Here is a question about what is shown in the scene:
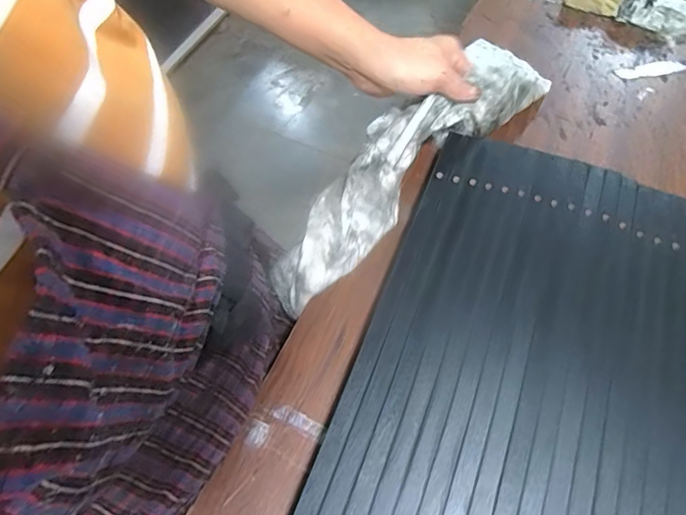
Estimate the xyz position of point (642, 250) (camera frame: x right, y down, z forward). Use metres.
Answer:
(0.263, -0.006, 0.409)

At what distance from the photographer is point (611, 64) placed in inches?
21.97

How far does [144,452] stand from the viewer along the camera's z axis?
32.3 centimetres

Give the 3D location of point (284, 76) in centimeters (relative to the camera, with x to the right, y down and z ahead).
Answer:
(-22.7, -72.5, 193.4)

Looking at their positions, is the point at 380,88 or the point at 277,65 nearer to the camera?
the point at 380,88

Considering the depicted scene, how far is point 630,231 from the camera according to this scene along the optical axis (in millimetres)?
416

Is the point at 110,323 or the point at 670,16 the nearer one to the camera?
the point at 110,323

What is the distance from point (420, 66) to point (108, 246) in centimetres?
31.0

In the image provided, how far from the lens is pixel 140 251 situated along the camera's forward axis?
220mm

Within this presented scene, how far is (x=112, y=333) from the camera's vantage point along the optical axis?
0.693 feet

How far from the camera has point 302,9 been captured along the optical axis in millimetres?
392

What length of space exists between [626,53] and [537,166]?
0.858 ft

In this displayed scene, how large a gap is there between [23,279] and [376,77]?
1.067 feet

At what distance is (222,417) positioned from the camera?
1.197 feet

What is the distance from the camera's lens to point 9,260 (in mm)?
183

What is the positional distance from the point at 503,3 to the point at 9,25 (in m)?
0.62

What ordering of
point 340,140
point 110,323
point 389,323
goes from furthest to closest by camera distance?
1. point 340,140
2. point 389,323
3. point 110,323

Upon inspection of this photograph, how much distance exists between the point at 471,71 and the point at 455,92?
1.11 inches

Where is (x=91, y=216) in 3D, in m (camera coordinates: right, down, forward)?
(-0.094, -0.017, 0.197)

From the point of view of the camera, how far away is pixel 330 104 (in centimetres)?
185.7

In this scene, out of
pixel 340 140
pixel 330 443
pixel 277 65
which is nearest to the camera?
pixel 330 443

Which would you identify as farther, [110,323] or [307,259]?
[307,259]

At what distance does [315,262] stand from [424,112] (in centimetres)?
17.3
